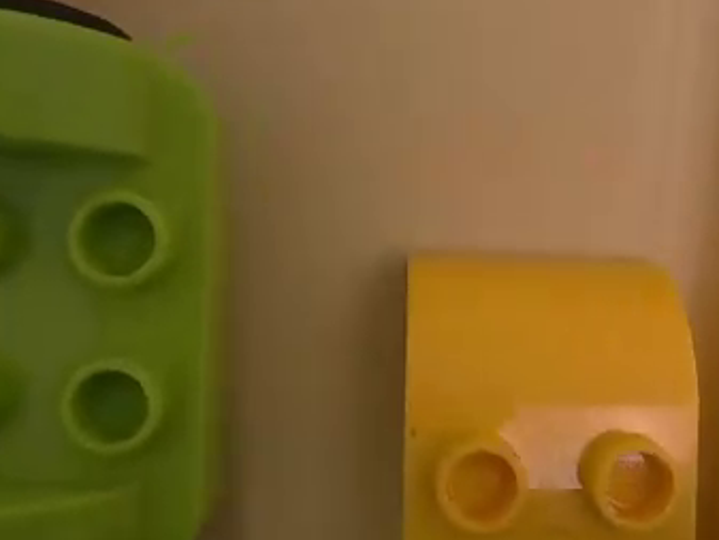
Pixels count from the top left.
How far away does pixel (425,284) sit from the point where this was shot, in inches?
I'd estimate 3.7 in.
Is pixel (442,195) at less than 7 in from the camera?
yes
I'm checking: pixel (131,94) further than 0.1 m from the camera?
no
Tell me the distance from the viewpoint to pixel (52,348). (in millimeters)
It's roughly 83 mm from the lens.
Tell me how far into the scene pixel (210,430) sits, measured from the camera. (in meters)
Somewhere near 0.087 m.
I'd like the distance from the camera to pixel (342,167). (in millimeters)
About 108 mm from the camera.
